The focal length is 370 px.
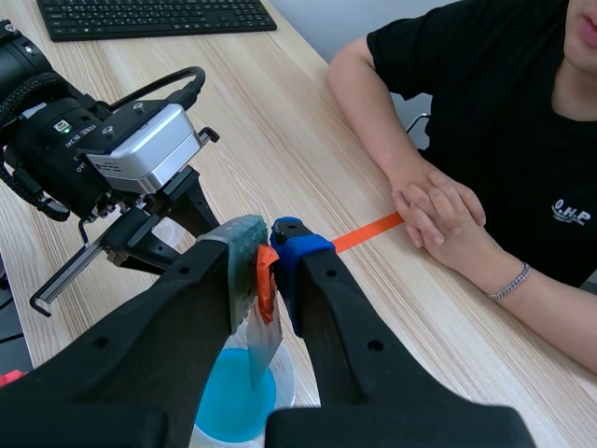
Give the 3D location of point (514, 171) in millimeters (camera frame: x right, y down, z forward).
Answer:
(317, -77, 545)

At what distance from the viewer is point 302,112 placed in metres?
0.635

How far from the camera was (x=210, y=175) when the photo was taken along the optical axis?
506mm

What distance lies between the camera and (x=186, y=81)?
607 millimetres

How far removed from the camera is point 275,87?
657 millimetres

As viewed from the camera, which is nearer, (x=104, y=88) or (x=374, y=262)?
(x=374, y=262)

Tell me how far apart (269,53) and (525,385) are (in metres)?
0.687

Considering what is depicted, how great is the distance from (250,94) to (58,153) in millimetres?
453

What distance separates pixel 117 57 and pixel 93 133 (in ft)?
1.695

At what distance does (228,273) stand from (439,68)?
582 millimetres

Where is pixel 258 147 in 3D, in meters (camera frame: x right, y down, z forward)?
(-0.069, -0.114, 0.560)

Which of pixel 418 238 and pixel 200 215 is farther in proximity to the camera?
pixel 418 238

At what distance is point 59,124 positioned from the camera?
21.5 centimetres

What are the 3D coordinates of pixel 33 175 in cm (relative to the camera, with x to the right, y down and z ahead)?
(-16.6, -2.8, 22.0)

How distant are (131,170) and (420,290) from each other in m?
0.407

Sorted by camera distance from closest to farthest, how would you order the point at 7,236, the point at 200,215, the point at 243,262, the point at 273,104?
1. the point at 243,262
2. the point at 200,215
3. the point at 7,236
4. the point at 273,104

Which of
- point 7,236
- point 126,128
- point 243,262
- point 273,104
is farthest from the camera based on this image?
point 273,104

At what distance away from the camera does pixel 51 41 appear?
0.579 m

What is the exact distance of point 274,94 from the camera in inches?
25.34

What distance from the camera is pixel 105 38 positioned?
2.013 ft

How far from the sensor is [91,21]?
0.613 meters

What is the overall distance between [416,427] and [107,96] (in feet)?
2.047

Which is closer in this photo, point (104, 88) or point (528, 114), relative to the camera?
point (528, 114)
